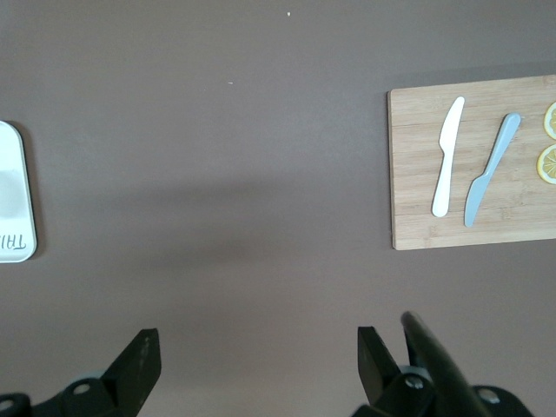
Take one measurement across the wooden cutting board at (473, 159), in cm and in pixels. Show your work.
True size: about 23.5 cm
Edges: (471, 82), (477, 243)
Size in the image = sqrt((477 - 471)^2 + (243 - 82)^2) = 161 px
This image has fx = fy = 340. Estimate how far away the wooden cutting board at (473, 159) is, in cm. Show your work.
Distance from the camera = focal length * true size / size in the image = 340 * 23.5 / 161 = 49.6 cm
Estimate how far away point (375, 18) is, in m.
0.471
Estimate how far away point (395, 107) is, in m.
0.477
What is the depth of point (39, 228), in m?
0.530
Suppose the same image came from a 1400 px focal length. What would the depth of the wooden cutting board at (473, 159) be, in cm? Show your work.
Distance from the camera = focal length * true size / size in the image = 1400 * 23.5 / 161 = 204.3 cm
